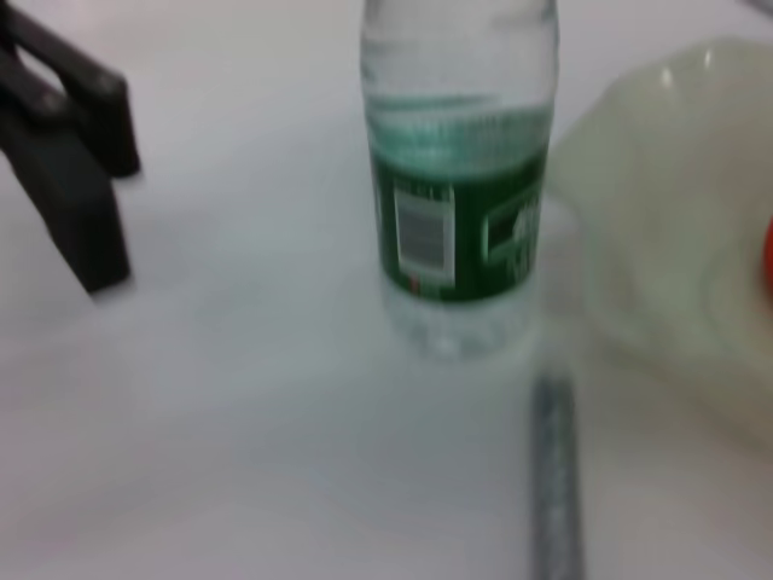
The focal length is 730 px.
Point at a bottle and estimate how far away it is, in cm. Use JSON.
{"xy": [460, 73], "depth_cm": 20.3}
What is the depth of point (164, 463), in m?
0.251
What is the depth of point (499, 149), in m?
0.218
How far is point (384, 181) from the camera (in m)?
0.235
